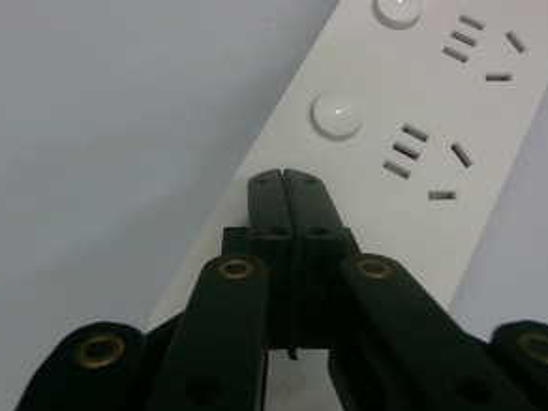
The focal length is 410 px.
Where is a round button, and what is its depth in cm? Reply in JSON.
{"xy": [336, 117], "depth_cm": 11.7}
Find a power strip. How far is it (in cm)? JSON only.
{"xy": [400, 119], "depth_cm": 11.8}
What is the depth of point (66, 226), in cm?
14.1
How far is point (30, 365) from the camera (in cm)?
13.1
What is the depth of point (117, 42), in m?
0.157
